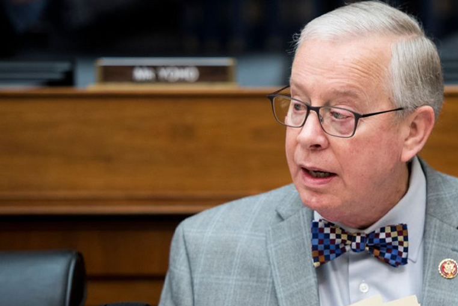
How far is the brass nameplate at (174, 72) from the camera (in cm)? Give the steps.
Opposite edges: (95, 71), (236, 71)
True size ≈ 18.3 cm
Apparent size = 236 − 95 = 141 px
Focal length ≈ 3980 px
Distance = focal length × true size / apparent size = 3980 × 18.3 / 141 = 516.6 cm
